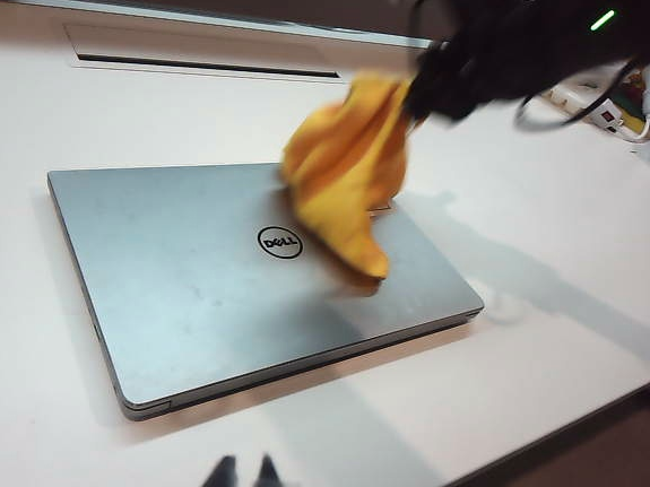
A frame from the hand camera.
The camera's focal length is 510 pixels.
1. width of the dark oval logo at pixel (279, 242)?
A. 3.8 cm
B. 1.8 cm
A. 3.8 cm
